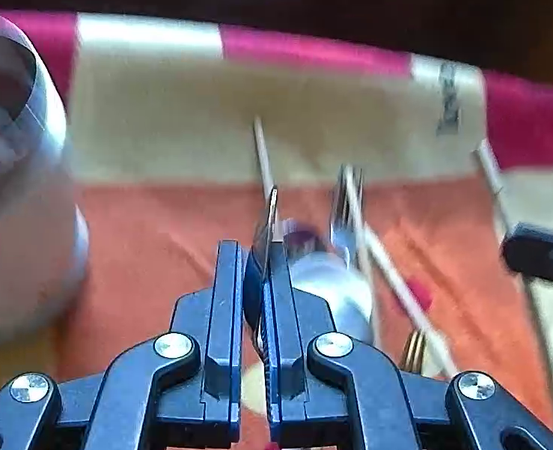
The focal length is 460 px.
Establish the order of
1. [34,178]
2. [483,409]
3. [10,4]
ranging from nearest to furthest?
[483,409] < [34,178] < [10,4]

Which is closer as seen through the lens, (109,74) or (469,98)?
(109,74)

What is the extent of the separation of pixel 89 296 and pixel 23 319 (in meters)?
0.05

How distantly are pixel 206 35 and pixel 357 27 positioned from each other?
92.9 cm

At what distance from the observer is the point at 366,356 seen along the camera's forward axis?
87 millimetres

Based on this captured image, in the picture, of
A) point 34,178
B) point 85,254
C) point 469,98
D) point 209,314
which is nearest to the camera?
point 209,314

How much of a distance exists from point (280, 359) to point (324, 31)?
1.14m

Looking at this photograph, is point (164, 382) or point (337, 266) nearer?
point (164, 382)

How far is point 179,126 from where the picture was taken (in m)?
0.28

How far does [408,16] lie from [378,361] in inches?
47.08

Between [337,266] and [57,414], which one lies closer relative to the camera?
[57,414]

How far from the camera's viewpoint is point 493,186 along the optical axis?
38.2cm

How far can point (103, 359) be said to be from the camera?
221 mm

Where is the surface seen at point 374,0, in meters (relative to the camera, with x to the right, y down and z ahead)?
(0.251, -0.544, 1.025)

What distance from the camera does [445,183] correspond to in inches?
14.22

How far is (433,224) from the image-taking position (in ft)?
1.13

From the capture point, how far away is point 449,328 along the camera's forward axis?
0.30 meters

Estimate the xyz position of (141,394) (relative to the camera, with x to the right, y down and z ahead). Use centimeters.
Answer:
(-2.3, 3.0, 7.4)

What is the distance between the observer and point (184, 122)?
0.28 m

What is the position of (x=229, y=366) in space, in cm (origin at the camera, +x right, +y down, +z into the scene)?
(-0.9, 2.8, 8.7)

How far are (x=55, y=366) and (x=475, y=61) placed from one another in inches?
55.43

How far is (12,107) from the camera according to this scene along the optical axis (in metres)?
0.15

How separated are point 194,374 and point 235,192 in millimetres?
218
